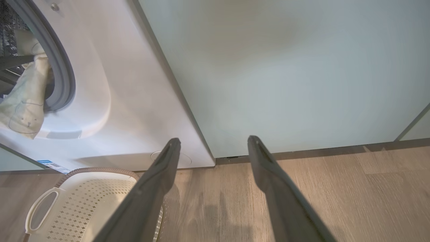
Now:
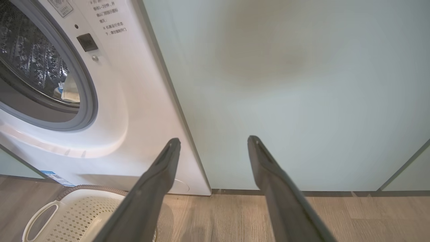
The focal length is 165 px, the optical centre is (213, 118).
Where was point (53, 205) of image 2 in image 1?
[53, 192]
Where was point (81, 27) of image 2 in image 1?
out of view
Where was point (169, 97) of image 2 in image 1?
[146, 46]
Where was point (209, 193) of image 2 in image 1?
[213, 164]
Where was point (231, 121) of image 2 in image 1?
[226, 71]
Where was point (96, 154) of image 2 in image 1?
[85, 134]
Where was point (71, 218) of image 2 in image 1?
[74, 203]
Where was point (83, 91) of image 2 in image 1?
[49, 57]
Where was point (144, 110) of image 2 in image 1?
[121, 70]
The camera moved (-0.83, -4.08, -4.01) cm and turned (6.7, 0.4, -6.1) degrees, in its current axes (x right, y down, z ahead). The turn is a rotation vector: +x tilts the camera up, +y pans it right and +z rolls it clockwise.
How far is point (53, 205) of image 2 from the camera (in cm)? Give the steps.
Match in image 1: (53, 192)
Lens distortion: too large to triangulate
Depth: about 41.8 cm
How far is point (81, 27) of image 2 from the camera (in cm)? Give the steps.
Match in image 1: out of view, so can't triangulate
Depth: about 20.8 cm
